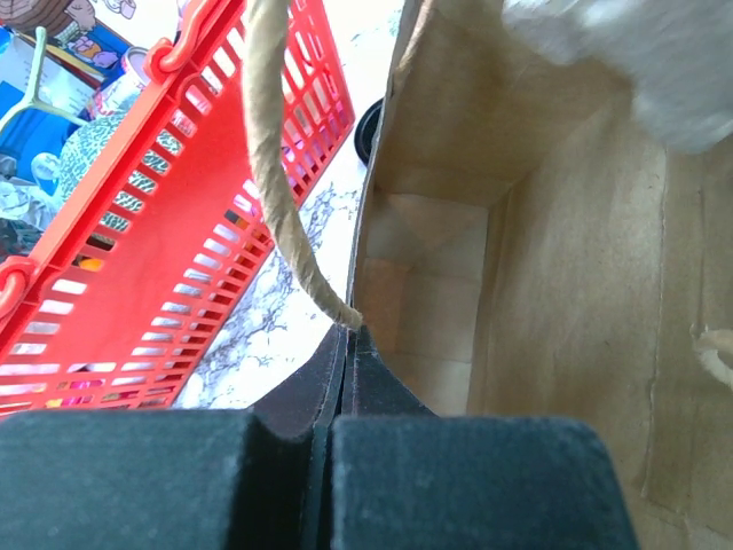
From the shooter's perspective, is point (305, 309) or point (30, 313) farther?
point (305, 309)

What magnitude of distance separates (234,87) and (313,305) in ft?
0.706

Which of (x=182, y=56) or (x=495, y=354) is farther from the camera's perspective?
(x=495, y=354)

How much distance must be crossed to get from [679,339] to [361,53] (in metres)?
0.475

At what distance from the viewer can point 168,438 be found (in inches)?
1.30

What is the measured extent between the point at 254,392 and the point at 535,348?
293mm

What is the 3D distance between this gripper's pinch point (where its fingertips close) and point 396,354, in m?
0.210

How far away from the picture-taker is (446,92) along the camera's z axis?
24.4 centimetres

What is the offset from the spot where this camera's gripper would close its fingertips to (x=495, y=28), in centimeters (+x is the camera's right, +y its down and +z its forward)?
(6.2, -12.9, 4.6)

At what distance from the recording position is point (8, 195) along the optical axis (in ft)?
1.249

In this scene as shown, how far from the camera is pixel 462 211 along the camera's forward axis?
1.176 ft

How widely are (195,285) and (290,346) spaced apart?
0.366 ft

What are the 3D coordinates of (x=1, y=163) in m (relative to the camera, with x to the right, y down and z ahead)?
(-0.357, -0.114, 0.431)

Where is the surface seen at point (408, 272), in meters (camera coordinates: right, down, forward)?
(0.031, -0.007, 0.360)

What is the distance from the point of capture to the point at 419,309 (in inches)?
14.04

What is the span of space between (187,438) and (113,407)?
1.393ft

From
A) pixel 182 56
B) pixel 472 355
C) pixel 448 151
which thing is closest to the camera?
pixel 182 56

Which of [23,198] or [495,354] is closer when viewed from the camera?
[495,354]

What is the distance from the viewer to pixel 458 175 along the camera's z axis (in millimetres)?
325

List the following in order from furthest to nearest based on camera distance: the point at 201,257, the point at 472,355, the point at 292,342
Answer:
the point at 292,342, the point at 201,257, the point at 472,355

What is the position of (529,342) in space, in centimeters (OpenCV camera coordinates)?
(9.3, 3.6, 26.0)

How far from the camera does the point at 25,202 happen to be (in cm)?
39.1

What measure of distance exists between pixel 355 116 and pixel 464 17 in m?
0.295

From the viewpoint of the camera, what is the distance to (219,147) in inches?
12.94

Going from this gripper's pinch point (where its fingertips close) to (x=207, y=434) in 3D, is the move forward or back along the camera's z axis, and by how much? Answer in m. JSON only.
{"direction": "back", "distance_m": 0.116}

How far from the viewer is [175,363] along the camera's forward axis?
0.435 metres

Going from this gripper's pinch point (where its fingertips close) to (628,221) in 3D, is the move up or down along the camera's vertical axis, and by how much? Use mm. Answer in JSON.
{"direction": "up", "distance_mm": 43}
